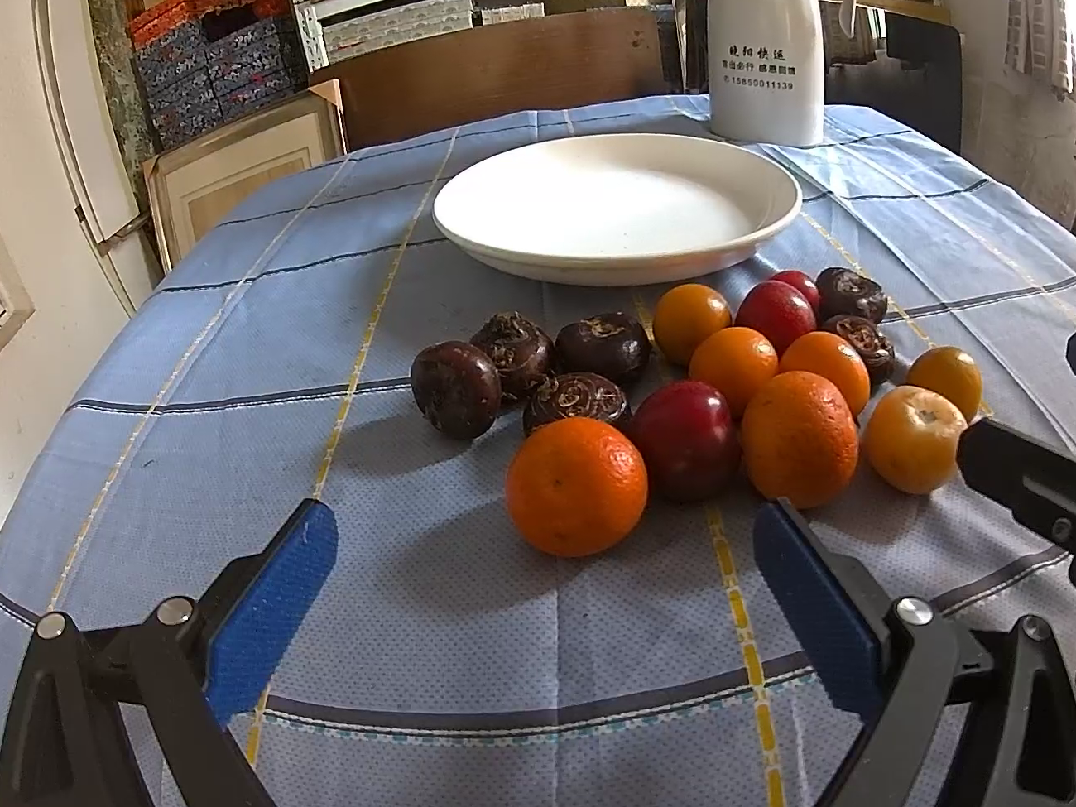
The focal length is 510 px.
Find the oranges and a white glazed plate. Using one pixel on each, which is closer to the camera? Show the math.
Oranges: at (575, 484), depth ≈ 14.6 cm
White glazed plate: at (766, 182), depth ≈ 33.8 cm
Depths: 14.6 < 33.8
Closer: oranges
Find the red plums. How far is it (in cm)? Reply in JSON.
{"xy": [685, 439], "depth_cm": 16.0}
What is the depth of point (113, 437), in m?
0.241
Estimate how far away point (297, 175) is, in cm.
64.6
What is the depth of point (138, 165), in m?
1.079
